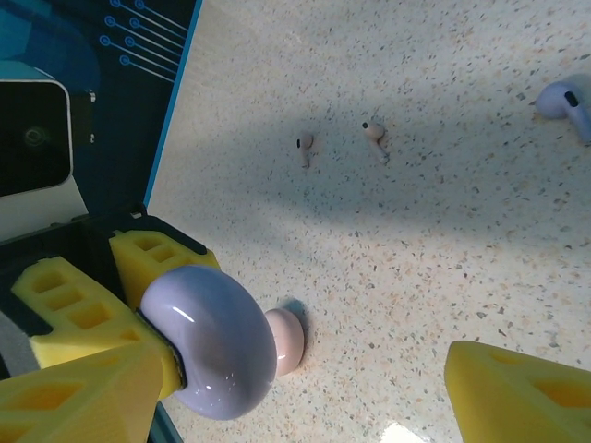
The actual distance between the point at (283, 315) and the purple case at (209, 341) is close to 17.8 centimeters.
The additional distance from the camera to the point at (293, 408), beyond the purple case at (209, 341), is 16.6 centimeters.
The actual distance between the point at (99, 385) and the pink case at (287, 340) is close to 20.0 centimeters.
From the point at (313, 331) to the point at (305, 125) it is 18.2 centimeters.
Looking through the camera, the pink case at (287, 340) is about 25.9 centimeters away.
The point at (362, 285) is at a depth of 23.9 centimeters.
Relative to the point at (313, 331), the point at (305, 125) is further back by 6.5 centimeters.
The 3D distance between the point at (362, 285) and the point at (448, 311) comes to 6.1 centimeters.
